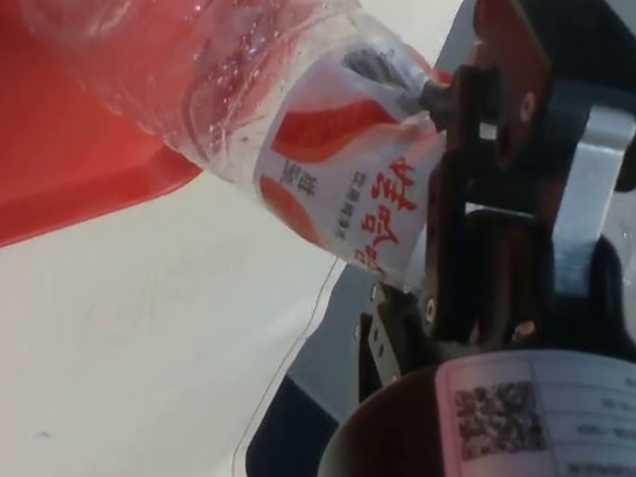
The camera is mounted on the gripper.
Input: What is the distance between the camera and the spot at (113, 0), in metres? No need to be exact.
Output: That's 0.26 metres.
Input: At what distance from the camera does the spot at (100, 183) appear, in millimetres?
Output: Close to 369 millimetres.
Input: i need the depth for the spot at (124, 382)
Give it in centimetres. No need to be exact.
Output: Around 51 centimetres.
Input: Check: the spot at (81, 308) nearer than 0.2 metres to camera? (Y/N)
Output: N
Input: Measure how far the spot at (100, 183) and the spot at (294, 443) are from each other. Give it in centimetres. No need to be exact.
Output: Best guess: 121 centimetres.
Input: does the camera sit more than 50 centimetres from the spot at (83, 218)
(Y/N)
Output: N
